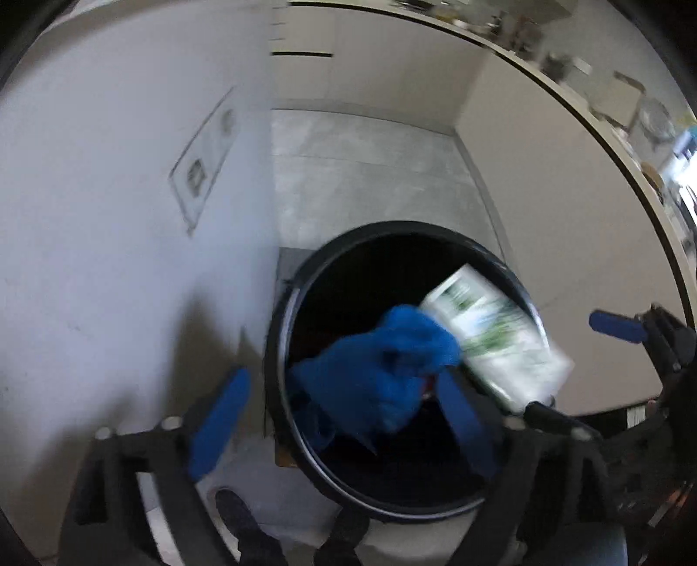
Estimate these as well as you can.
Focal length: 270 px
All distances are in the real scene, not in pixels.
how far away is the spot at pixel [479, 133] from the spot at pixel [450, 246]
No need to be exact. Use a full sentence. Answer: The actual distance between the spot at pixel [450, 246] and the spot at pixel [479, 133] is close to 1.44 m.
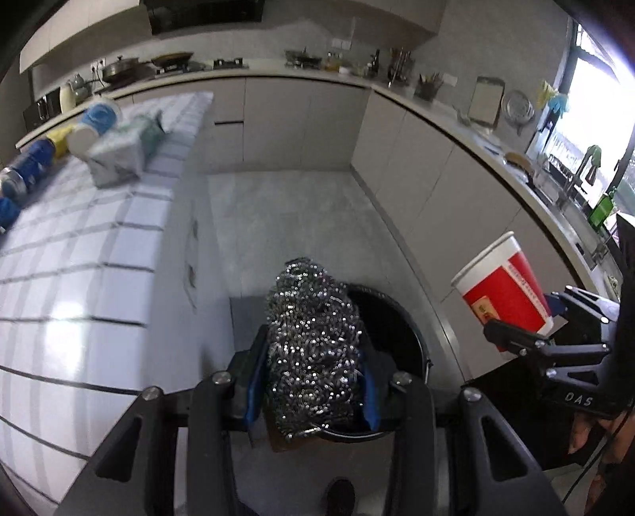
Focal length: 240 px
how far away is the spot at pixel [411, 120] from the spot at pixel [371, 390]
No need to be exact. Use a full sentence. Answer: The actual distance between the spot at pixel [371, 390] and the spot at pixel [411, 120] is close to 1.41 m.
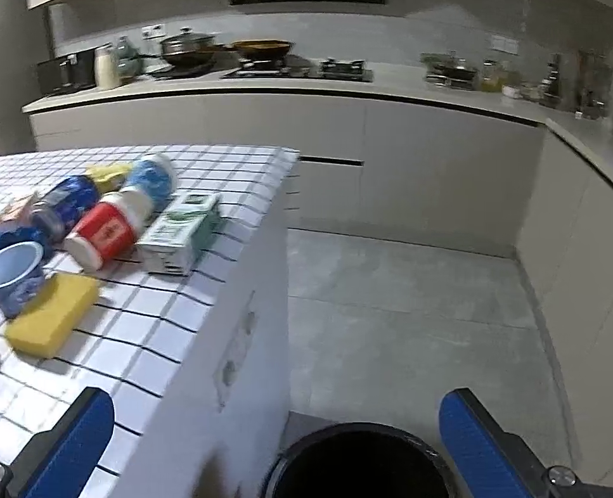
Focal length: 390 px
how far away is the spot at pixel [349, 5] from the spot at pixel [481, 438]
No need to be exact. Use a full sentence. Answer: The actual distance between the spot at pixel [481, 438] and the spot at pixel [349, 5] is close to 2.24 m.
